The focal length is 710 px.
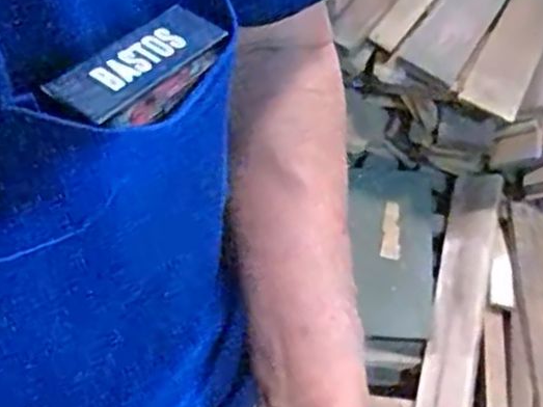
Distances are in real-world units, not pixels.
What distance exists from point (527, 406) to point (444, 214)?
0.372 meters

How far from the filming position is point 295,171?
1.231 feet

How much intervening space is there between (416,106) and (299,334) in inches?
37.46

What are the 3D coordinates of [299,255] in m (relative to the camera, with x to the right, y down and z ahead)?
(0.014, 0.027, 0.357)

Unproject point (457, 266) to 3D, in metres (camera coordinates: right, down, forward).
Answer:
(0.323, 0.109, 1.214)

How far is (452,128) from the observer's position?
3.940ft

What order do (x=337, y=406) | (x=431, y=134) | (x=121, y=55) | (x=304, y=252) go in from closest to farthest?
1. (x=121, y=55)
2. (x=337, y=406)
3. (x=304, y=252)
4. (x=431, y=134)

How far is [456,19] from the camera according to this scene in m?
1.252

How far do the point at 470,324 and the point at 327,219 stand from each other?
85.2 centimetres

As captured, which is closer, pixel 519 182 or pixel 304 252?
pixel 304 252

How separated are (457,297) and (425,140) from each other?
28.0cm

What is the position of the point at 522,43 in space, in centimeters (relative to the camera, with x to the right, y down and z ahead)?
(44.3, -28.1, 124.3)

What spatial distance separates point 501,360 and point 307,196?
2.767ft

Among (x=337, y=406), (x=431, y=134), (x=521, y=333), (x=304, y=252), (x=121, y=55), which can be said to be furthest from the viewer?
(x=431, y=134)

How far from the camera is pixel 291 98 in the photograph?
384mm

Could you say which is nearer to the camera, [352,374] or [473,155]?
[352,374]

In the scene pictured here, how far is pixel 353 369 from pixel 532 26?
1151mm

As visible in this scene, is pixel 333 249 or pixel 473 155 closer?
pixel 333 249

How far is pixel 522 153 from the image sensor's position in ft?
4.021

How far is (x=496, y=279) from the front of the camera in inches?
46.22

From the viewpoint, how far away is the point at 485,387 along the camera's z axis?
3.558 feet

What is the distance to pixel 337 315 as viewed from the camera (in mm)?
339

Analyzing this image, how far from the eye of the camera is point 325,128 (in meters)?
0.393
